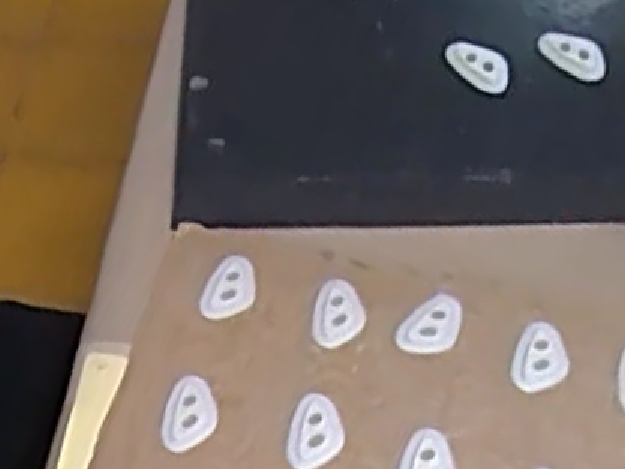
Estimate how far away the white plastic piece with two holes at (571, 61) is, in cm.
41.3
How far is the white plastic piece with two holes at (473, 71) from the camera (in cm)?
41.4
